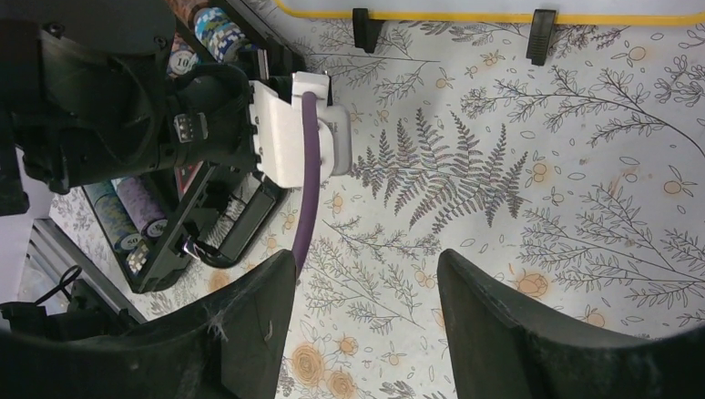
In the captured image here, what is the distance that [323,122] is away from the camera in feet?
0.728

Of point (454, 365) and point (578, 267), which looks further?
point (578, 267)

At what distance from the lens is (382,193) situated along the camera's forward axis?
0.349 m

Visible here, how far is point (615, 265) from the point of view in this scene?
249 mm

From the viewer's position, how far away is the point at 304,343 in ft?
1.271

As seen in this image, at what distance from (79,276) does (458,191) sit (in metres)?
0.629

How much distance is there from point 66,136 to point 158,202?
0.251 meters

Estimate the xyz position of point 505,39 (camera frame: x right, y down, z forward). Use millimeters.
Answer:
(116, -122, 297)

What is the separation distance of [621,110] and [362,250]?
0.223 meters

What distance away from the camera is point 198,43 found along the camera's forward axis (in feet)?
1.378

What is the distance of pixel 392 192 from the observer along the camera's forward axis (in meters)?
0.343

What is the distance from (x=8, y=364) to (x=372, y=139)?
0.332 metres

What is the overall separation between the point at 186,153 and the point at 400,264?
18.7 centimetres

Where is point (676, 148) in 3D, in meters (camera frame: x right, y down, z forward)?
(0.202, -0.032, 0.235)

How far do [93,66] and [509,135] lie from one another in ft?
0.851

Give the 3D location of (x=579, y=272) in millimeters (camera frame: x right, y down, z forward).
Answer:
(155, 50, 260)

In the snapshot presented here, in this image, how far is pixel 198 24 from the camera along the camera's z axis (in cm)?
39.8

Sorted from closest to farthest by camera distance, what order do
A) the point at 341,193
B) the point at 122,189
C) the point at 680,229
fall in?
the point at 680,229
the point at 341,193
the point at 122,189

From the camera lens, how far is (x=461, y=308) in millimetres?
110

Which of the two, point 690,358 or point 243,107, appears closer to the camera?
point 690,358

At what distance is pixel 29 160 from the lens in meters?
0.220

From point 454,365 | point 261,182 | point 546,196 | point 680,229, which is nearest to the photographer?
point 454,365

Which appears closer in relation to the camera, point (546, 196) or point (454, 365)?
point (454, 365)
